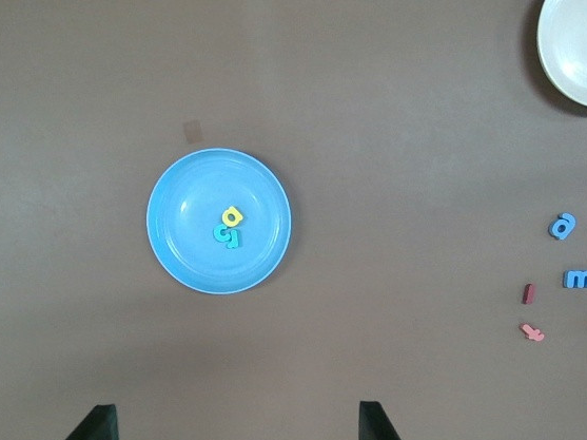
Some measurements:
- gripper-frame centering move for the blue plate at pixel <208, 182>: Left by 7.1 centimetres and up by 13.1 centimetres.
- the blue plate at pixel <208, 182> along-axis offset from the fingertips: 41.2 centimetres.
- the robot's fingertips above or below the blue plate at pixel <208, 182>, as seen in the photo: Below.
